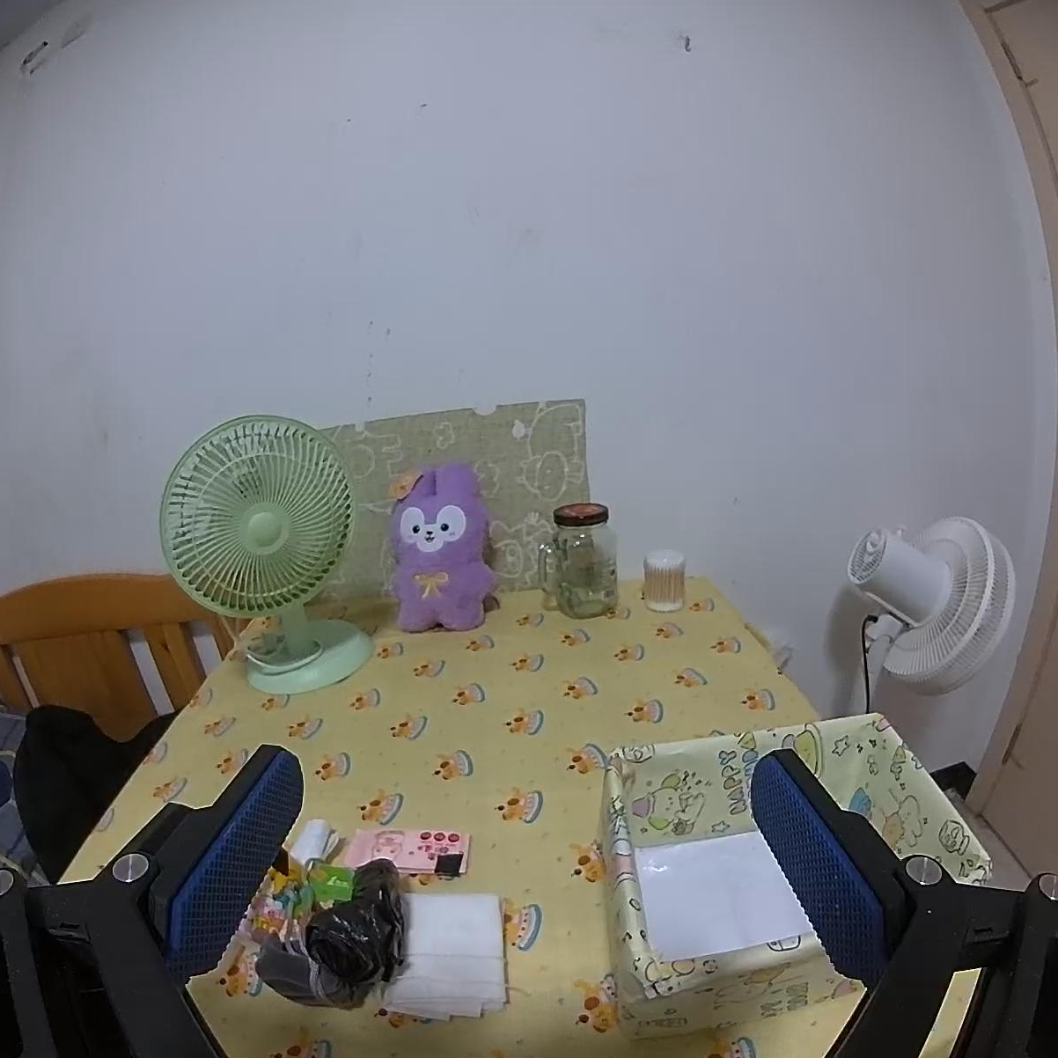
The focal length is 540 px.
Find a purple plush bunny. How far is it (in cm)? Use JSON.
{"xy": [444, 580], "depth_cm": 69.2}
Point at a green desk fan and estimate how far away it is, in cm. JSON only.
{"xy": [258, 501], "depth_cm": 48.2}
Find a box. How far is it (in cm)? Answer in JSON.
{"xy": [679, 791], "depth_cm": 31.8}
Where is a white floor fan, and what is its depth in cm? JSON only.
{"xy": [943, 588], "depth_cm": 62.7}
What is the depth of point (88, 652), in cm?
79.7
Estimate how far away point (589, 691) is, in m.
0.552
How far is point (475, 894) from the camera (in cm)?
30.7
